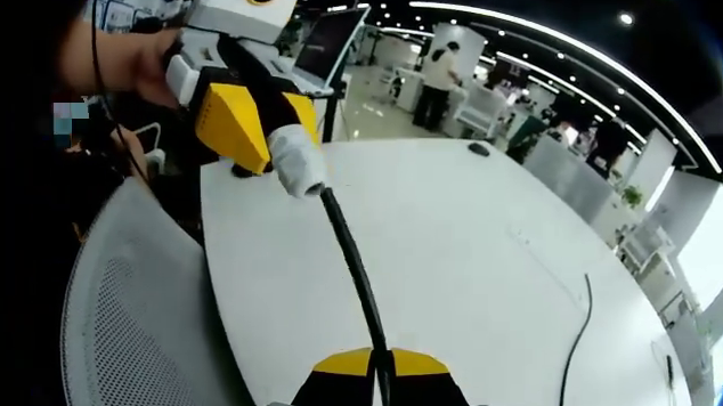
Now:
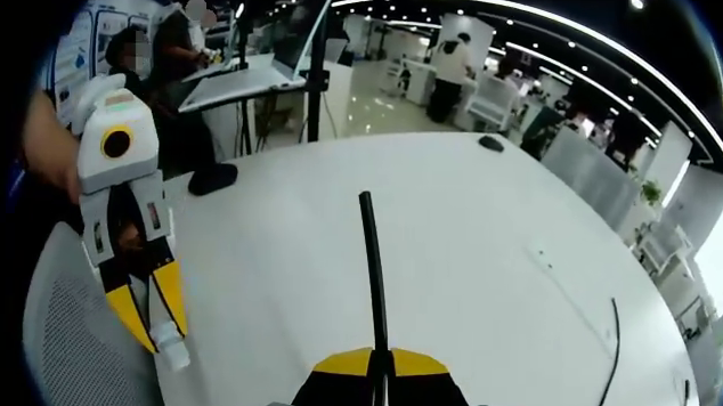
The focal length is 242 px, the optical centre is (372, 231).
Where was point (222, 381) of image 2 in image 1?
[291, 316]
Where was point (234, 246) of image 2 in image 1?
[286, 218]
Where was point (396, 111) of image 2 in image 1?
[385, 117]
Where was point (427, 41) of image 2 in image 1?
[418, 49]
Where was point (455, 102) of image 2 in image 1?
[444, 109]
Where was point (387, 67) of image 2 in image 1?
[379, 74]
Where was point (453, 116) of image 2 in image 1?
[442, 124]
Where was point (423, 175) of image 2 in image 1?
[425, 172]
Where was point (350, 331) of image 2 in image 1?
[387, 275]
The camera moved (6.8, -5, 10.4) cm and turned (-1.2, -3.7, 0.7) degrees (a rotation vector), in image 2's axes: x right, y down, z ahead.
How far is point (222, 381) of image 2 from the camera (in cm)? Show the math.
In image 1: (291, 316)
Lens distortion: too large to triangulate
Depth by eye ≈ 16.8 cm
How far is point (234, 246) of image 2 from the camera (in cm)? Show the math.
In image 1: (286, 218)
Lens distortion: too large to triangulate
Depth by eye ≈ 28.5 cm
